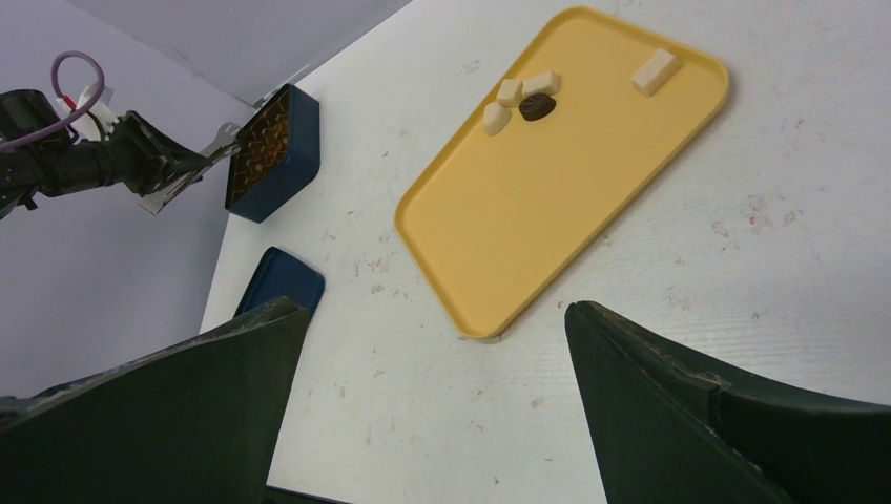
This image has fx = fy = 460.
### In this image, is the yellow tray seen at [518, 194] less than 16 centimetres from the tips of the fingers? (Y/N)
N

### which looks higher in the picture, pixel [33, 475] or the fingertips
the fingertips

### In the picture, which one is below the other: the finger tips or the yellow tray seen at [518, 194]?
the finger tips

